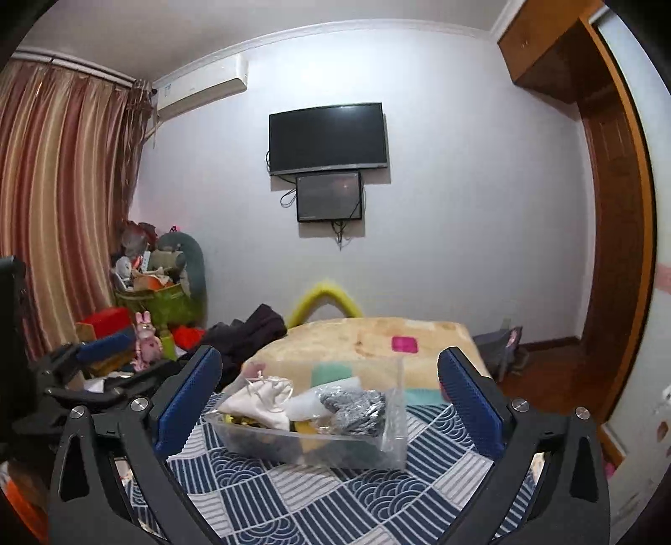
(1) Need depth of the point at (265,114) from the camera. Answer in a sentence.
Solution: It's about 4.9 ft away.
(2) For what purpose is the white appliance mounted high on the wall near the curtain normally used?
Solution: It is an air conditioner, which is normally used to cool or heat the air in a room.
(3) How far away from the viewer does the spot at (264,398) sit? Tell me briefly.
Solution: Looks like 1.0 ft.
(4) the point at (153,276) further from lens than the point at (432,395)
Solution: yes
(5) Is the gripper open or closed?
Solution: The gripper is open, with its two jaws held apart.
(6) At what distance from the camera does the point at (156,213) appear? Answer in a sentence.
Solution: It's roughly 5.8 ft from the lens.
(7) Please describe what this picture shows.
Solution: The picture shows a room in which a gripper faces a clear plastic bin of assorted items on a blue and white patterned cloth, with a wall-mounted screen, an air conditioner, striped curtains and a wooden doorway in the background.
